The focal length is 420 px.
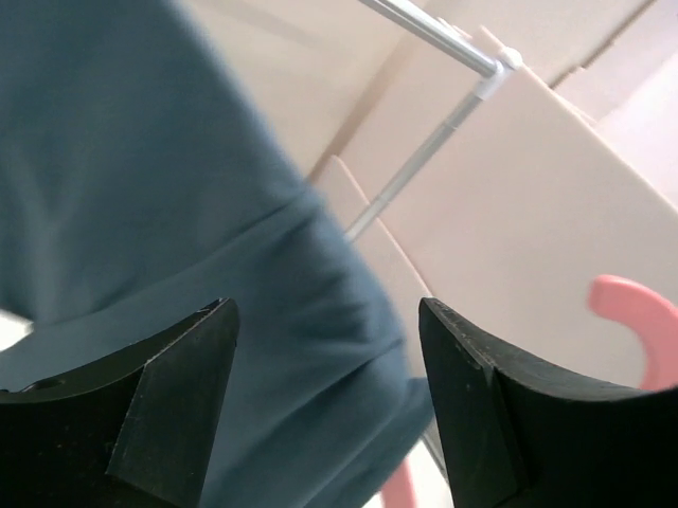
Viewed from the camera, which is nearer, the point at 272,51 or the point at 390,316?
the point at 390,316

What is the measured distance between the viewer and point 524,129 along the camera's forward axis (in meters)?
0.660

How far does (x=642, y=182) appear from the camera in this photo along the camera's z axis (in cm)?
56.6

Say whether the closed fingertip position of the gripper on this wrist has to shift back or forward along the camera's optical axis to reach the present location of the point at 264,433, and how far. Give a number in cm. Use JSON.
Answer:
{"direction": "forward", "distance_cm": 2.2}

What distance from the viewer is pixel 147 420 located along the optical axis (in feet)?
0.267

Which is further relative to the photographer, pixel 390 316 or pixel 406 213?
pixel 406 213

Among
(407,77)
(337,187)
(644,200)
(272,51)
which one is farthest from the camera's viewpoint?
(337,187)

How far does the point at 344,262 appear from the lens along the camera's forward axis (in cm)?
15.6

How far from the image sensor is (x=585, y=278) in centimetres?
62.3

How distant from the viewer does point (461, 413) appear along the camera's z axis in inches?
3.80

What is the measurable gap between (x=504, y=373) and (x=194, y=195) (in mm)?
127

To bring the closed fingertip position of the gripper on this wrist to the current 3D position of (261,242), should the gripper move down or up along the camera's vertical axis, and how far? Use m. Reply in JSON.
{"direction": "up", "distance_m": 0.023}

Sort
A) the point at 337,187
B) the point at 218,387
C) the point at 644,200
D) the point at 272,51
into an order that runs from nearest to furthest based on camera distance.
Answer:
the point at 218,387, the point at 644,200, the point at 272,51, the point at 337,187

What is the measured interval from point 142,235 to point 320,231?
0.073m

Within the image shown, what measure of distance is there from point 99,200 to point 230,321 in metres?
0.076

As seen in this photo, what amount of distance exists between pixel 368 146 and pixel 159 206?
74.1cm

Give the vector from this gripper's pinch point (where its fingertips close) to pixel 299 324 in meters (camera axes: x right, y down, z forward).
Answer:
(-0.011, 0.009, 0.012)

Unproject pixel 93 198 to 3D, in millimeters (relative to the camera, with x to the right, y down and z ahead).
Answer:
(-98, -24, 161)

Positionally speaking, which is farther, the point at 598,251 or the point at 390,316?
the point at 598,251

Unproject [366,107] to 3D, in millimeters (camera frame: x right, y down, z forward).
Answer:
(49, -314, 852)

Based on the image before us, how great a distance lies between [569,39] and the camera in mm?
1125

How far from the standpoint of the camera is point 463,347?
95mm

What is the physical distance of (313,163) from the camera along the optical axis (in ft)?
3.030

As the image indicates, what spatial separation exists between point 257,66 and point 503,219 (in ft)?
1.530

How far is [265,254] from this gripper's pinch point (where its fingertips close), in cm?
3.0

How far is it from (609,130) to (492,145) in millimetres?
1297

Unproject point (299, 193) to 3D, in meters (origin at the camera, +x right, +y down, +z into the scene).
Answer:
(-0.016, -0.024, 0.152)
